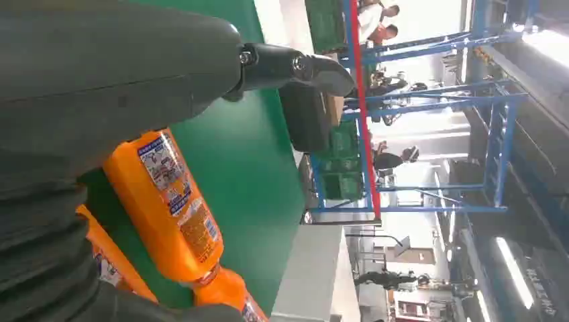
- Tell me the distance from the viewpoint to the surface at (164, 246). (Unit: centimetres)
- 28.6cm
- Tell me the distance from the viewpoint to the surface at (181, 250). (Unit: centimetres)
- 29.5cm
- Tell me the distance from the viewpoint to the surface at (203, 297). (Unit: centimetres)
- 37.6cm
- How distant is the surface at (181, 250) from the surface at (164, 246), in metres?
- 0.018m
